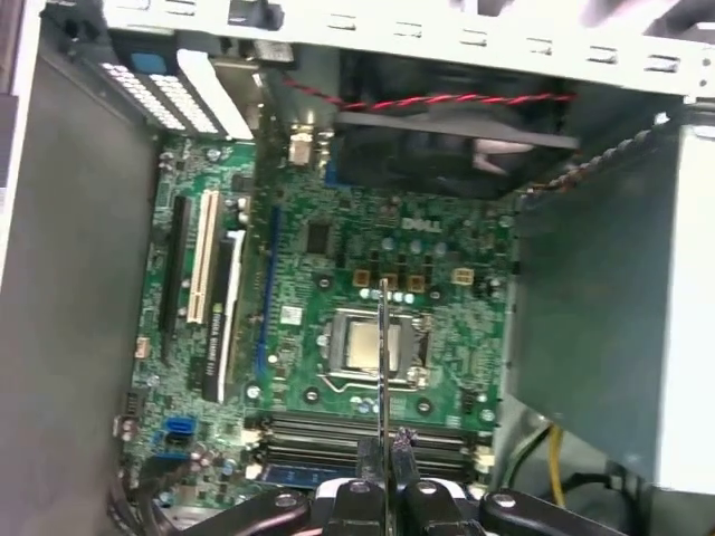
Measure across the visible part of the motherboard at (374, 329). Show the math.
Actual size ≈ 24.3 cm
Endpoints: (141, 304), (501, 343)
Size in the image = √((501 - 141)² + (343 - 304)²) = 362 px
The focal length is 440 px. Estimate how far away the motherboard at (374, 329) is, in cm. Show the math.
Distance from the camera = focal length × actual size / size in the image = 440 × 24.3 / 362 = 29.5 cm
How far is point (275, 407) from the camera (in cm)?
29.3
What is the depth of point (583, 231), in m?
0.228
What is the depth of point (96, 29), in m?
0.175
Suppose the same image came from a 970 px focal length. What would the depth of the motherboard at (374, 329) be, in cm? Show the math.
Distance from the camera = focal length × actual size / size in the image = 970 × 24.3 / 362 = 65.1 cm
